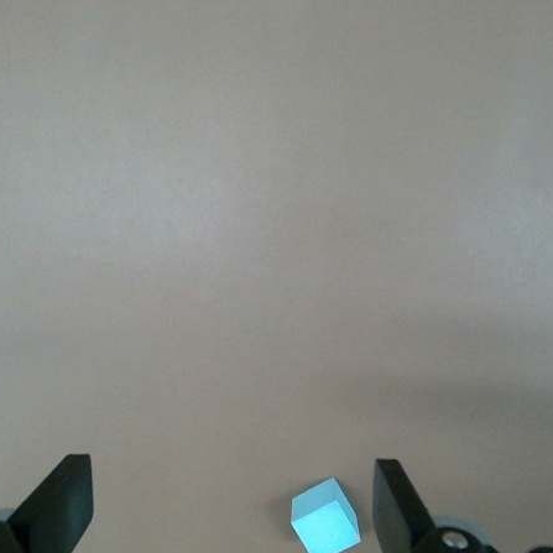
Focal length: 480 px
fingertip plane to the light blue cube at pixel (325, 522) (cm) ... 37.1
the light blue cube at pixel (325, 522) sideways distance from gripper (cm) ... 8.2 to the right
